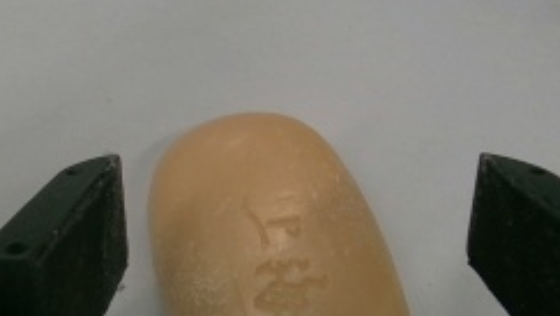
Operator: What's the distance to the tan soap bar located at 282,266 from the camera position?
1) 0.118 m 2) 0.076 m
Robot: 1) 0.118 m
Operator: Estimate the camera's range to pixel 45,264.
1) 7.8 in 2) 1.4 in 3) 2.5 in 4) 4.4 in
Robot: 3) 2.5 in
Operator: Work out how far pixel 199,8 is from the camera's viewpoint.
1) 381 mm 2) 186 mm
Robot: 2) 186 mm
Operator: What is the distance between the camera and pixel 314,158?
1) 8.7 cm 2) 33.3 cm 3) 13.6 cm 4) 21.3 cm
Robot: 3) 13.6 cm
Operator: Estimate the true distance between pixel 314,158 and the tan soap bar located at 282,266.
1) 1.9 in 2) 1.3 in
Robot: 2) 1.3 in
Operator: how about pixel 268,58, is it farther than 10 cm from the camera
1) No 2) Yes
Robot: 2) Yes
